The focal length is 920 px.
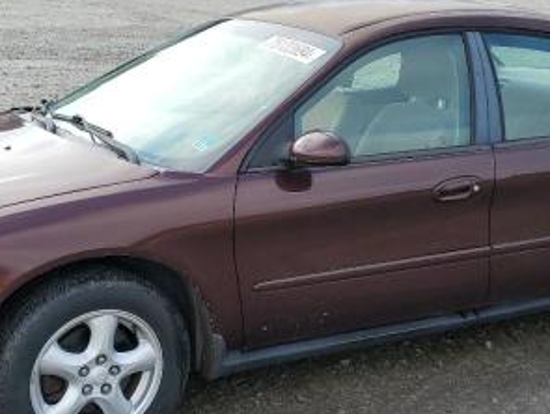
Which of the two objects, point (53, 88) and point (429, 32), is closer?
point (429, 32)

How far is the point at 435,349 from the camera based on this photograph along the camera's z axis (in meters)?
4.08

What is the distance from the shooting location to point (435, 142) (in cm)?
366

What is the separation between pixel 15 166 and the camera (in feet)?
10.7

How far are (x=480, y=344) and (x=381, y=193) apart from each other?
1.11 meters

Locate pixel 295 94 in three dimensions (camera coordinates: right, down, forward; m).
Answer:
(0.07, -0.41, 3.39)

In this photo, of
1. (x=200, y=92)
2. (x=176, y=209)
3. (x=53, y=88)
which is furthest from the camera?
(x=53, y=88)

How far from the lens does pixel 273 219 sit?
10.6 feet

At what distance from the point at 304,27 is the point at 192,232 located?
1.15 m

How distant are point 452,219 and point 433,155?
0.84ft

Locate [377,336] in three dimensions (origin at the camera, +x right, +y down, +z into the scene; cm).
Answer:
(40, 51, 360)

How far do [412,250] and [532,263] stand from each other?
0.63 metres

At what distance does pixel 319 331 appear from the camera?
345 cm

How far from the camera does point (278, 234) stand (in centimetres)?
326

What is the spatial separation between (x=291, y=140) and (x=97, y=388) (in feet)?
3.62

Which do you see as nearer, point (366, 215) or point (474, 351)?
point (366, 215)

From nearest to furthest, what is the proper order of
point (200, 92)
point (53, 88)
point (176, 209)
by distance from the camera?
point (176, 209) < point (200, 92) < point (53, 88)

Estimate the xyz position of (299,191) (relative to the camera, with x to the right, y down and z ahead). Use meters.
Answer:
(0.09, -0.06, 3.29)

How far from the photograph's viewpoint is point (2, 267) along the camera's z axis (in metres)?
2.79

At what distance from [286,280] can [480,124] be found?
3.53 feet

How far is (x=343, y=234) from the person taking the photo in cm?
339

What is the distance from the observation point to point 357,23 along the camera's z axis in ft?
12.2
